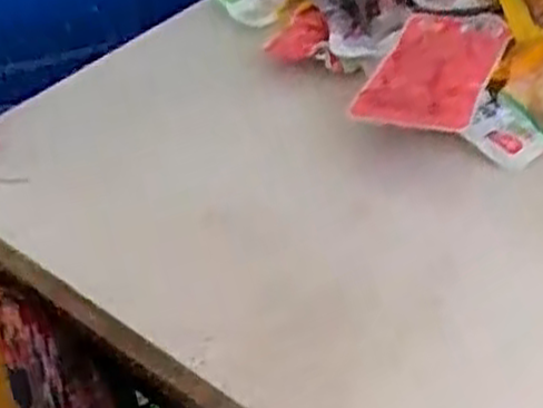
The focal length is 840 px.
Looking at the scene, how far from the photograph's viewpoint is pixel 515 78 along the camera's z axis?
55.6cm

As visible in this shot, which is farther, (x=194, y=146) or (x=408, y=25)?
(x=194, y=146)

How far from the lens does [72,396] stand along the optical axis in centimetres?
52.7

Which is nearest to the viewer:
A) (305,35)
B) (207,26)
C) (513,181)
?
(513,181)

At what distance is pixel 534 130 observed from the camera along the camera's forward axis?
1.756 feet

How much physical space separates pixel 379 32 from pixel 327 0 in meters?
0.05

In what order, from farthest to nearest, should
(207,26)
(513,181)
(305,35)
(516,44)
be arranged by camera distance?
(207,26) > (305,35) > (516,44) > (513,181)

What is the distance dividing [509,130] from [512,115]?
13 millimetres

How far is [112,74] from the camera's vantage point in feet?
2.35

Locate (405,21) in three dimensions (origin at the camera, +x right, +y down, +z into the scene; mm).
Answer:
(101, -137, 628)

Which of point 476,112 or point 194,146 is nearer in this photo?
point 476,112

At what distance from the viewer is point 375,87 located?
1.807 ft

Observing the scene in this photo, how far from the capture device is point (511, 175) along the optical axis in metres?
0.51

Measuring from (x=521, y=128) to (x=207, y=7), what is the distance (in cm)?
29.4

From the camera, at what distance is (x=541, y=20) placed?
1.879 feet

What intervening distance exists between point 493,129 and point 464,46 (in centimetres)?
7.6

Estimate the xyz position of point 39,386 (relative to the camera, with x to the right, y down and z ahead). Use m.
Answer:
(-0.138, 0.108, 0.501)

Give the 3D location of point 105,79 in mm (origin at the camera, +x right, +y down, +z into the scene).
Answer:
(-136, -102, 695)

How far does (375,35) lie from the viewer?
626 millimetres

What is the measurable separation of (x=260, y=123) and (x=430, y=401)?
0.32 meters

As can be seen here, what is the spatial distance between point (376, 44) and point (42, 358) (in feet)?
1.02

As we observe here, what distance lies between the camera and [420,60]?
56.6 cm

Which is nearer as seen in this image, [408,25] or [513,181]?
[513,181]
